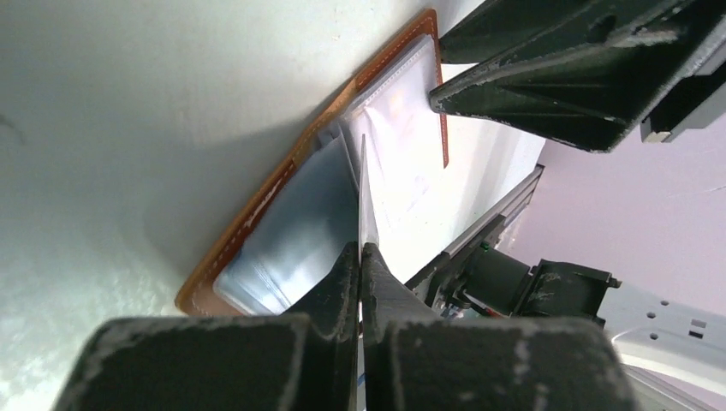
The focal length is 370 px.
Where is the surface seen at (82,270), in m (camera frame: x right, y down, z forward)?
(-0.071, 0.016, 0.091)

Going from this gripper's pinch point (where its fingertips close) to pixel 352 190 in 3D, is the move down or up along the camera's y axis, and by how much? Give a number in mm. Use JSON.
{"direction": "up", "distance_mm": 25}

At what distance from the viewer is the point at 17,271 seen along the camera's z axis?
81mm

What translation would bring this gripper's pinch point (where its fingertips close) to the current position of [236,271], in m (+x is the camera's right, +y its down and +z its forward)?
(-0.042, 0.004, -0.024)

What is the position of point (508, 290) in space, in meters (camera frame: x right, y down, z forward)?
(0.153, 0.089, 0.391)

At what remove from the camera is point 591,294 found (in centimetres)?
34.8

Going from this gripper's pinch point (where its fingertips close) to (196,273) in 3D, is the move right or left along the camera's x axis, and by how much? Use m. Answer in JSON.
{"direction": "left", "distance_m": 0.054}

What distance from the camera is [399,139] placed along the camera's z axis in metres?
0.176

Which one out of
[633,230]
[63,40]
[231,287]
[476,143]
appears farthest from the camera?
[633,230]

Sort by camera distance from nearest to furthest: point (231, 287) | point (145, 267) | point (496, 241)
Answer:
point (145, 267), point (231, 287), point (496, 241)

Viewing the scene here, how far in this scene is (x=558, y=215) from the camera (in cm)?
66.0

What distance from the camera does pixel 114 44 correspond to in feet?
0.254

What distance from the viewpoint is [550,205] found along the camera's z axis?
0.663 metres

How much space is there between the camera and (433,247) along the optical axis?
12.81 inches

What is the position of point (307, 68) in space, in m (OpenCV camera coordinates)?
(-0.019, -0.046, 0.123)

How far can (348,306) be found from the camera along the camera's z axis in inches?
3.30

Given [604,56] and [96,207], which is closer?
[96,207]

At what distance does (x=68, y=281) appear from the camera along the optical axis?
9.0cm

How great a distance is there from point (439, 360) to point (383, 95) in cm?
13.3

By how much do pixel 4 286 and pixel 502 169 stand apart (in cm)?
41.3

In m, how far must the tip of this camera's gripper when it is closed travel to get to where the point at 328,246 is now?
0.014

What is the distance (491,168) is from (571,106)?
0.750ft

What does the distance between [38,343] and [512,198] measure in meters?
0.523

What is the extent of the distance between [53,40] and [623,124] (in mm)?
175

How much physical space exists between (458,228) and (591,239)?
407 mm

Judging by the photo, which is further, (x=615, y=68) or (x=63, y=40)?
(x=615, y=68)

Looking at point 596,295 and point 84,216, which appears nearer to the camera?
point 84,216
